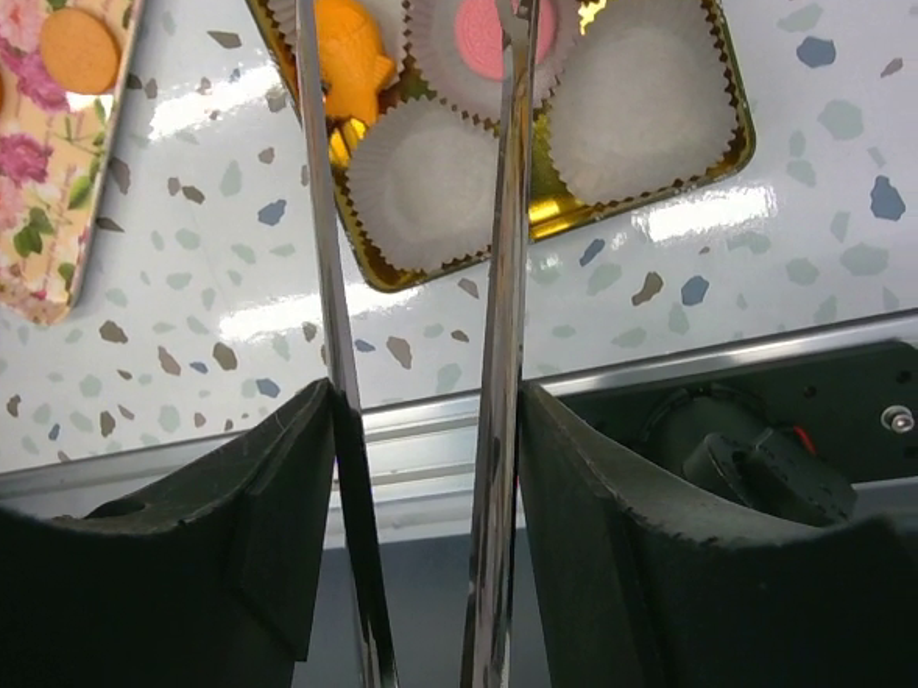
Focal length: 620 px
**Question:** Moving sideways at a steady speed, the floral tray at (8, 200) would exit the picture quickest by heading which way, left or right?
**Answer:** left

**Question:** Relative to the gripper in the camera image, which side does the orange cookie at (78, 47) occupy, right or left?
**Answer:** left

